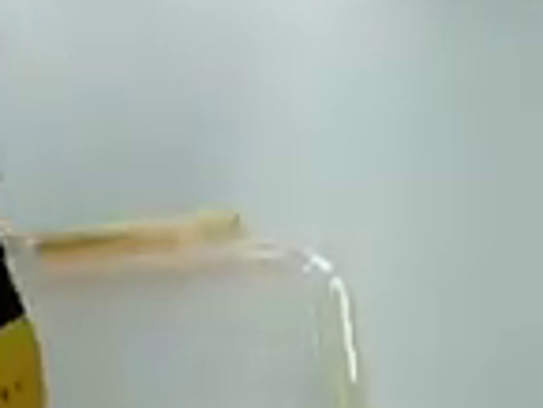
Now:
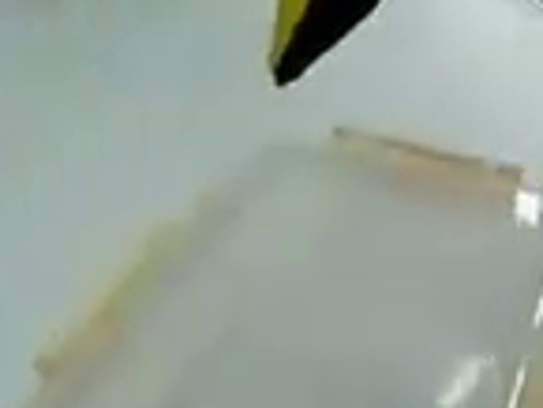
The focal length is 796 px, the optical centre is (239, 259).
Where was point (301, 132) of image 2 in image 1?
[22, 193]
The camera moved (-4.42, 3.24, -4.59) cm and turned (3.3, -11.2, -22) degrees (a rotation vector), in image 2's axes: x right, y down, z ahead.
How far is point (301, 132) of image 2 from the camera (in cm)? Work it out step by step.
In image 1: (22, 193)
Lens distortion: too large to triangulate
Depth by eye ≈ 37.8 cm
